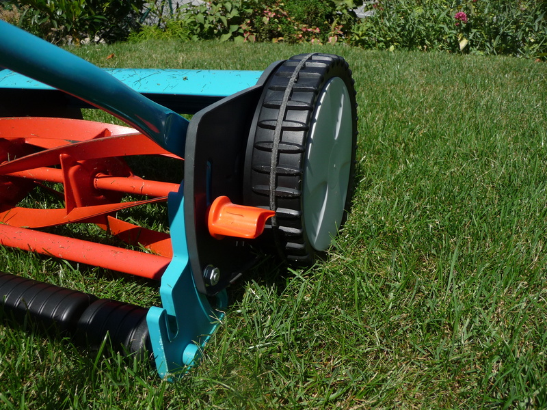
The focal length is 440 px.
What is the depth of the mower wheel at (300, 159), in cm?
44.7
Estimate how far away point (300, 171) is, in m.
0.420
